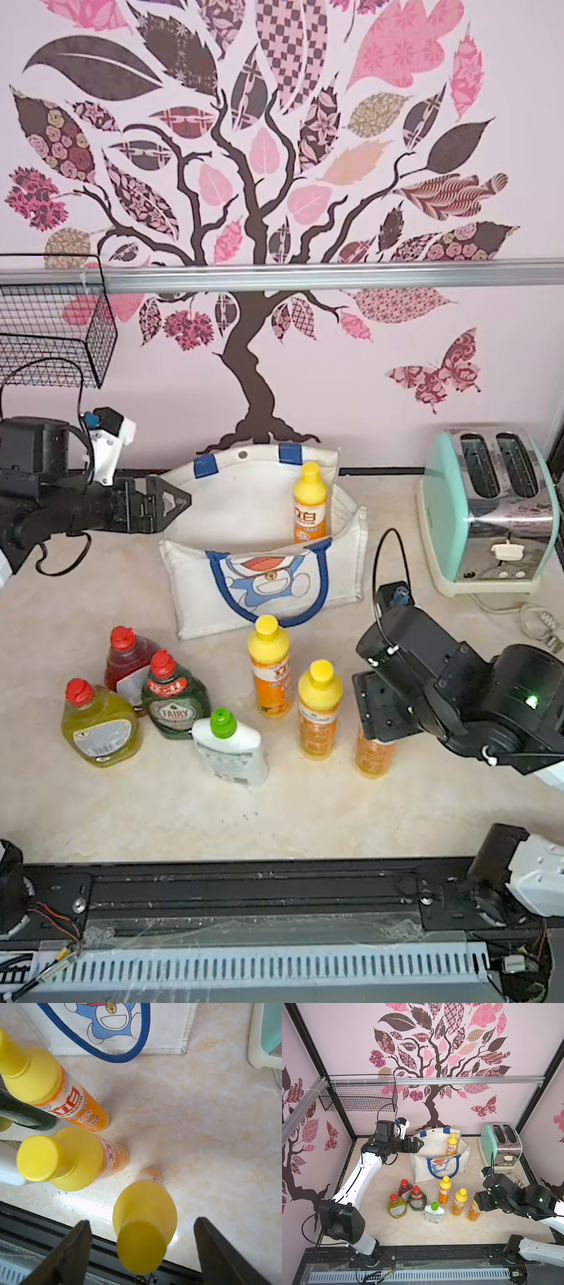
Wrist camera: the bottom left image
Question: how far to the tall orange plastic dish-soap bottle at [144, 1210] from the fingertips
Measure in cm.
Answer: 1.2 cm

